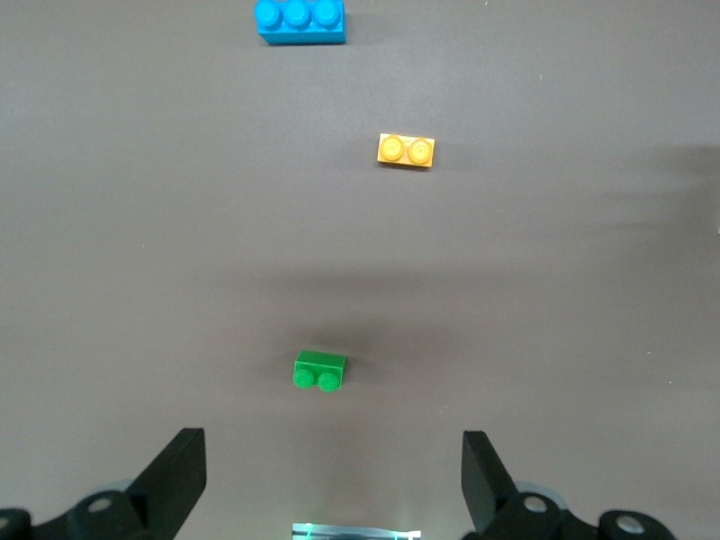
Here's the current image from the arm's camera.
| green brick position in the image | (321, 371) |
